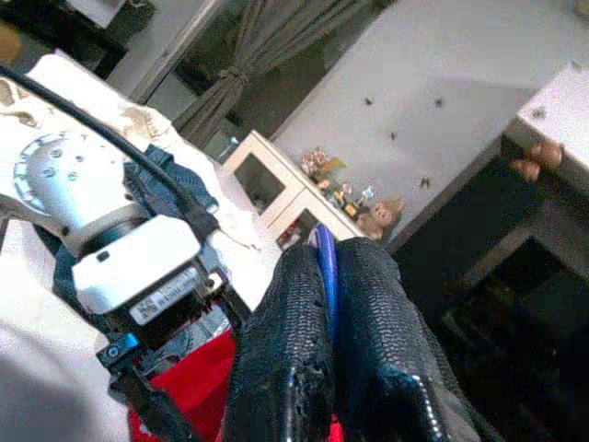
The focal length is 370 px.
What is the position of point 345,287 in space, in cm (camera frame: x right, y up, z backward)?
(1.0, -1.4, -7.2)

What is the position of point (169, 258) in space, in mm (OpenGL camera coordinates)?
(-57, -19, -171)

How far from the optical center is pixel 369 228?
1.582 metres

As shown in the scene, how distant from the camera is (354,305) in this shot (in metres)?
0.066

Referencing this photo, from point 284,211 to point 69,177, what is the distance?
125.2cm

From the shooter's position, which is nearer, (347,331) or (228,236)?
(347,331)

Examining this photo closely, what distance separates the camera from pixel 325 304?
2.65 inches

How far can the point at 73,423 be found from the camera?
299 mm

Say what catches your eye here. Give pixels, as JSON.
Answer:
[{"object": "thin blue hanger", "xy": [324, 261]}]

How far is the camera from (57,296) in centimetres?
38.7

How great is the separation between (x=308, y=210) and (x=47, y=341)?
3.739ft

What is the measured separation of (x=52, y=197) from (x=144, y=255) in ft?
0.271

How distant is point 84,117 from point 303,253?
0.619 ft

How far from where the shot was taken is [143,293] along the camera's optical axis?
166 millimetres

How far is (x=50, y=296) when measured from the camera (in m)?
0.380

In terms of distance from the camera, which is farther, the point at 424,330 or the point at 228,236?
the point at 228,236

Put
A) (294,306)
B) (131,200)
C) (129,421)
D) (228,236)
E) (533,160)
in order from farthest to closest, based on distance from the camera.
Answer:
1. (533,160)
2. (228,236)
3. (129,421)
4. (131,200)
5. (294,306)

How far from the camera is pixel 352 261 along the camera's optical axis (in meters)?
0.078
